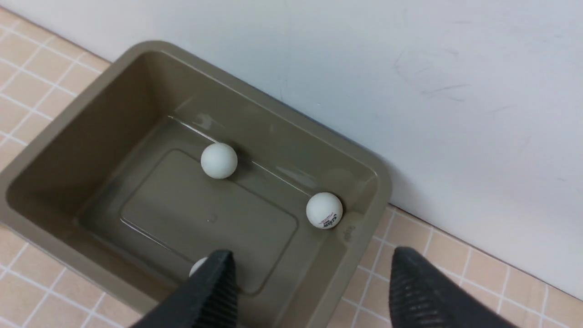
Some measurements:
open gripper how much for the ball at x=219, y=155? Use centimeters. Just about 4.0 cm.
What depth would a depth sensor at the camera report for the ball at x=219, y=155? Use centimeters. It's roughly 44.9 cm from the lens.
